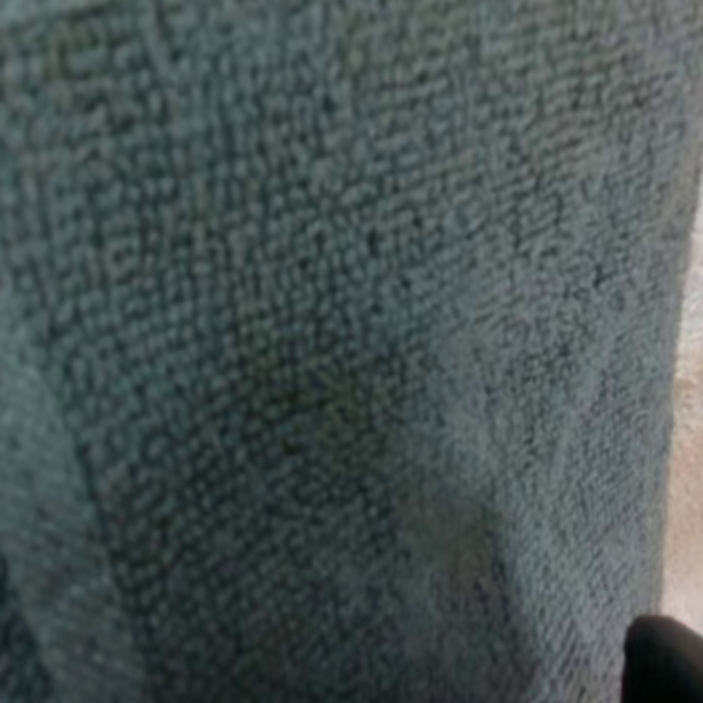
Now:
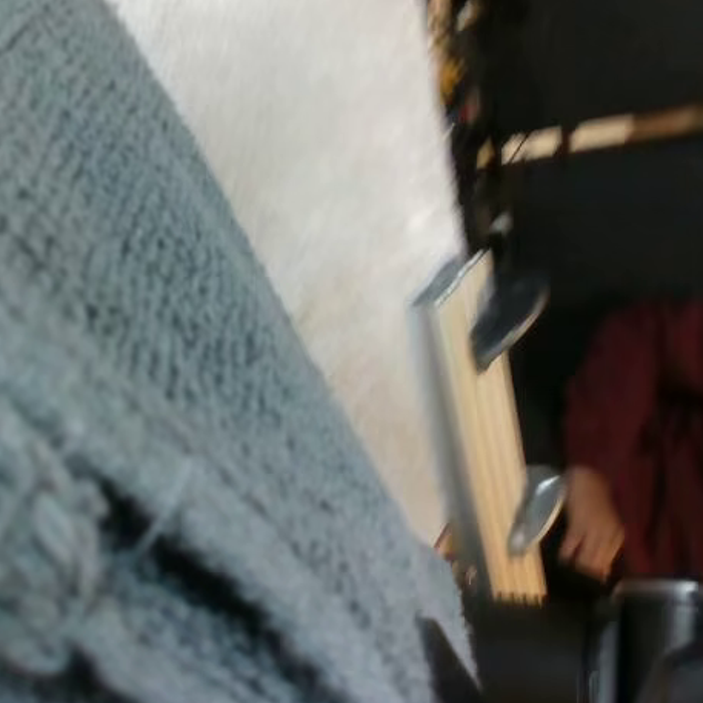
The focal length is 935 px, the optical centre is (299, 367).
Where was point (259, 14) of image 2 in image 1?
out of view
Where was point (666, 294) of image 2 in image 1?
out of view
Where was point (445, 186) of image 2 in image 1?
out of view
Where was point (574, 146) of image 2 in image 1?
out of view
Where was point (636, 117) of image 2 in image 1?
out of view
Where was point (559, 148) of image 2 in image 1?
out of view
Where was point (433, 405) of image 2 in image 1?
out of view
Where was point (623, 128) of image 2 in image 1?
out of view
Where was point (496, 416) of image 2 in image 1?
out of view
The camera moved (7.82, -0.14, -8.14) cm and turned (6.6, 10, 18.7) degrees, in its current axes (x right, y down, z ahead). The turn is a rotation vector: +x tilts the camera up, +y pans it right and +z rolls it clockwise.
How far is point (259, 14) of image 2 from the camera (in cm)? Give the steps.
Match in image 1: out of view, so can't triangulate
Depth ≈ 35.0 cm
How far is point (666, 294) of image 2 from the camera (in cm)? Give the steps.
Match in image 1: out of view, so can't triangulate
Depth ≈ 109.6 cm
